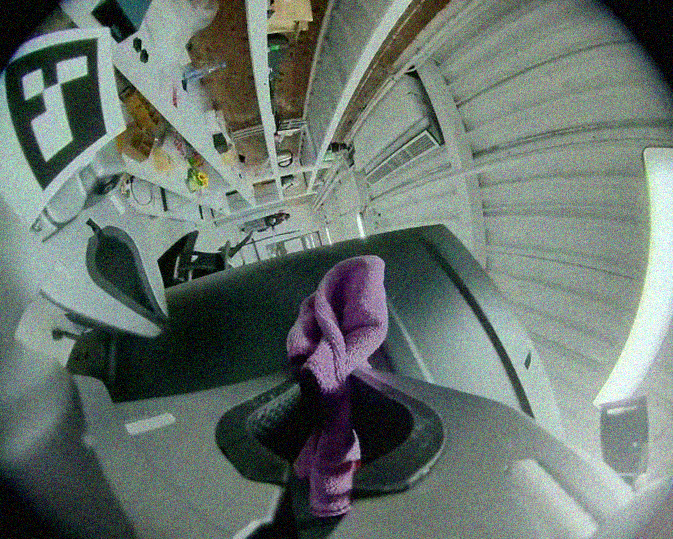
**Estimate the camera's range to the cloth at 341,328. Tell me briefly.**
The range from the camera to the cloth at 341,328 is 108 mm.

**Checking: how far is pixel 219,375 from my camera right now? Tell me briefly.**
Looking through the camera, pixel 219,375 is about 116 mm away.

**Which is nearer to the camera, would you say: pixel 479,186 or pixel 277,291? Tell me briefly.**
Measured from the camera, the closer of pixel 479,186 and pixel 277,291 is pixel 277,291.

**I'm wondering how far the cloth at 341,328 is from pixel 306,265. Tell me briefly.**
The real-world distance between pixel 306,265 and the cloth at 341,328 is approximately 104 mm.

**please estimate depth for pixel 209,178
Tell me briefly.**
The range from the camera to pixel 209,178 is 1376 mm.

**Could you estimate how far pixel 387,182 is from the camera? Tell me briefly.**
The depth of pixel 387,182 is 2257 mm.

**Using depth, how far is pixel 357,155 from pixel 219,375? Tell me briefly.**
From pixel 357,155 to pixel 219,375 it is 2678 mm.

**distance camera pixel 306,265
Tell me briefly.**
Pixel 306,265 lies at roughly 194 mm from the camera.

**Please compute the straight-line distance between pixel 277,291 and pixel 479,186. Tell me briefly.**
Pixel 277,291 and pixel 479,186 are 1665 mm apart.

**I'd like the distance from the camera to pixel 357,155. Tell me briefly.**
Pixel 357,155 is at a depth of 2155 mm.

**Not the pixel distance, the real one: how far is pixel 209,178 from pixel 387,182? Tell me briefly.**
The direct distance between pixel 209,178 and pixel 387,182 works out to 2190 mm.

